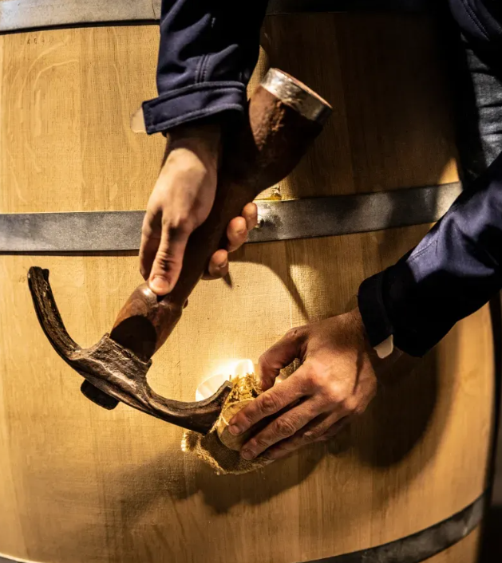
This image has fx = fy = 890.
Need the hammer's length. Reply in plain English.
Based on the photo, the length of the hammer is estimated at 35.2 centimeters.

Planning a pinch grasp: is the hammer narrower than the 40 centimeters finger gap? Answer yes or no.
yes

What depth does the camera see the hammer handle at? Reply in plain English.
Seen from the camera, the hammer handle lies at a depth of 83.1 centimeters.

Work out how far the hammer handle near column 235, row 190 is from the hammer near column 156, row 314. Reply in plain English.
Between the hammer handle near column 235, row 190 and the hammer near column 156, row 314, the distance is 13.7 centimeters.

